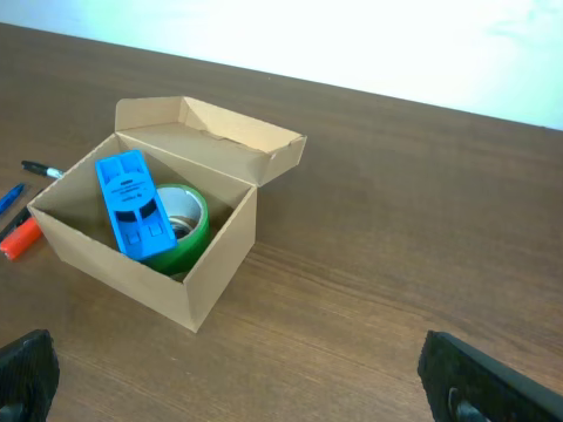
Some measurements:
Could you tell me whether the blue case at pixel column 144, row 235 would fit into a gap 7.3 cm wide? Return a boolean.
True

which one closer to camera, the blue case at pixel column 144, row 235 or the green tape roll at pixel column 183, row 203?
The blue case.

